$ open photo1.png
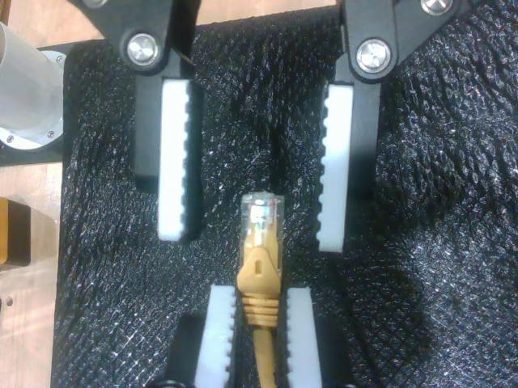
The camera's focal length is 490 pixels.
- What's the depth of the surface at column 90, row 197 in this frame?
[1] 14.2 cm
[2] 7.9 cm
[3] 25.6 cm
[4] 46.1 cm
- 4
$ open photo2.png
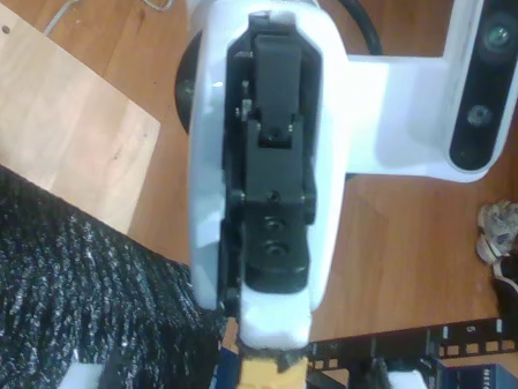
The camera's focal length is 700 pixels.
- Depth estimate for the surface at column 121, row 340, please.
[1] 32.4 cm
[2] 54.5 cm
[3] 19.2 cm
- 2
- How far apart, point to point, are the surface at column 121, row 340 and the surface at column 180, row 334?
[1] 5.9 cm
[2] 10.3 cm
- 1
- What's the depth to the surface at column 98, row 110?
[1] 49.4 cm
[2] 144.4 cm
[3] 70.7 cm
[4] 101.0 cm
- 3
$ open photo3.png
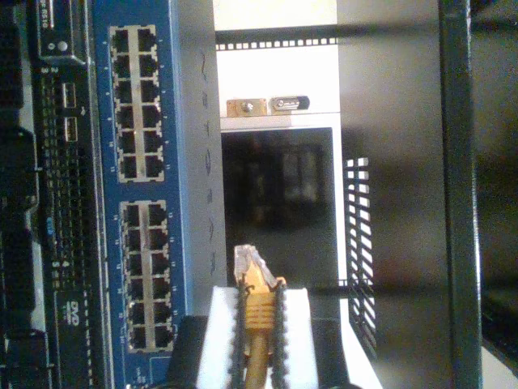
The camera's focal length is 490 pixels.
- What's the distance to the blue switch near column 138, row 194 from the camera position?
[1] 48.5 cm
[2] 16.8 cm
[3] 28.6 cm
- 3
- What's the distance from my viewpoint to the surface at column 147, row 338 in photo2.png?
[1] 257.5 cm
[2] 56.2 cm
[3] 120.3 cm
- 2
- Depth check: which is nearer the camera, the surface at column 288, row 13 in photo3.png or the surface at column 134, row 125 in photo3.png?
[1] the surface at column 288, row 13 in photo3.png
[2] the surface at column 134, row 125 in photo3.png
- 2
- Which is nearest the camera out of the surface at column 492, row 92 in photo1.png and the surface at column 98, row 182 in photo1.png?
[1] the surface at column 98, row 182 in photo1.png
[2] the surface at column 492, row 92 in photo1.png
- 2
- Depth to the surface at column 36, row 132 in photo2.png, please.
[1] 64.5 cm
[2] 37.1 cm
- 1
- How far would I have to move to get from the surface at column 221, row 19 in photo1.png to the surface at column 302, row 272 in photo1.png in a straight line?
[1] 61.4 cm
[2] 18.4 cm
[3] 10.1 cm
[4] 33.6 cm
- 4
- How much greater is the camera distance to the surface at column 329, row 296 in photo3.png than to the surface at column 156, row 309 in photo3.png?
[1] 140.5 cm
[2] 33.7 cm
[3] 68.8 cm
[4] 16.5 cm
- 3
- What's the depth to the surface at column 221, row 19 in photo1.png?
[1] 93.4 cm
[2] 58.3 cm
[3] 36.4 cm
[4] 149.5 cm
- 2
